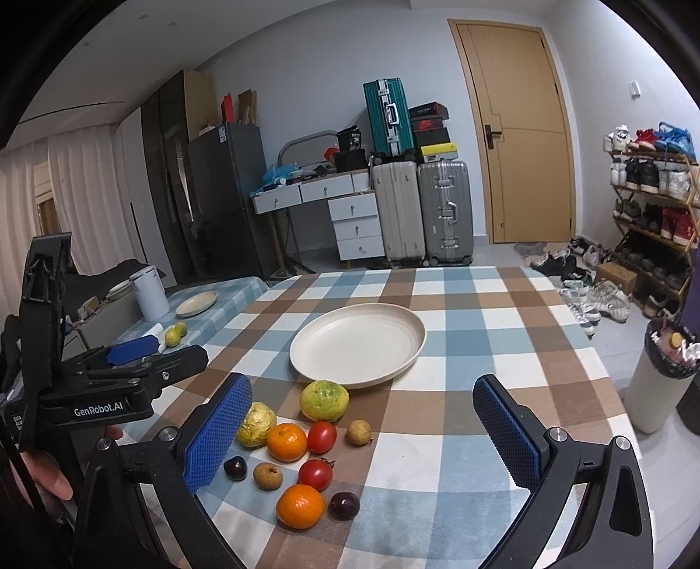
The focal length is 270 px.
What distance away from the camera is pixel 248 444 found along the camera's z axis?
239 mm

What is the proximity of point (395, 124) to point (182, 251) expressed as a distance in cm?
242.3

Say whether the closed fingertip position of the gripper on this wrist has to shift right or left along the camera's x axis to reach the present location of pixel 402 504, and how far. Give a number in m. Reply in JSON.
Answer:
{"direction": "right", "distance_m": 0.033}

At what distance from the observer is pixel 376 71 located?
5.422ft

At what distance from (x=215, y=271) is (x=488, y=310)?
101.29 inches

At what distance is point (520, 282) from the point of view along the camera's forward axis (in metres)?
0.495

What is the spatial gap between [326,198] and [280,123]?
41.83 inches

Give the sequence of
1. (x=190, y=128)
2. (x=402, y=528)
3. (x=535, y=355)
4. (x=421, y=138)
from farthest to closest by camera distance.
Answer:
(x=190, y=128)
(x=421, y=138)
(x=535, y=355)
(x=402, y=528)

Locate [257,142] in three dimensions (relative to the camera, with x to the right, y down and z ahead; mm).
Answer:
(-976, -1495, 2043)

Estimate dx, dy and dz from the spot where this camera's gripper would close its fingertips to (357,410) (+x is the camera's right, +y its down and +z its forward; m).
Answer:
(-0.007, 0.086, 0.162)

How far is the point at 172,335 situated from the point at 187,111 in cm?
240.0

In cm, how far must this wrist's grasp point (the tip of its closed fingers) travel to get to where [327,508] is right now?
15.7

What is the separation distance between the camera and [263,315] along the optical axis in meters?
0.564

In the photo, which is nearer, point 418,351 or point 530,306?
point 418,351

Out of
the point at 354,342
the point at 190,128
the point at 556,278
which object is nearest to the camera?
the point at 354,342

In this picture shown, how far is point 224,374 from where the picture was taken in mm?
388

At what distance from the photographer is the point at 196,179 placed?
75.48 inches

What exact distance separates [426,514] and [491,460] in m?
0.079

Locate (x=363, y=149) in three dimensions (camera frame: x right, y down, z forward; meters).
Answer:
(0.008, -1.138, 1.759)

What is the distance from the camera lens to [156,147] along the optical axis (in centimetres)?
184.4

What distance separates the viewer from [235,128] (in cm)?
172.2

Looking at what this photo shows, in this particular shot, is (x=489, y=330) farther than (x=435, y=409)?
Yes

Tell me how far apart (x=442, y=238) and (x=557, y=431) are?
1836 mm

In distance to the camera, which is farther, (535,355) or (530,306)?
(530,306)

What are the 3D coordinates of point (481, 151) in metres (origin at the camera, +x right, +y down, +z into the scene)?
(0.993, -1.265, 1.832)

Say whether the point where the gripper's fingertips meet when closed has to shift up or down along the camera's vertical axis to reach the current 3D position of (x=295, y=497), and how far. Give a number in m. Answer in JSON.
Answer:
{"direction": "down", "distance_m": 0.113}

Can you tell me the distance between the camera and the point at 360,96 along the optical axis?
1.796 meters
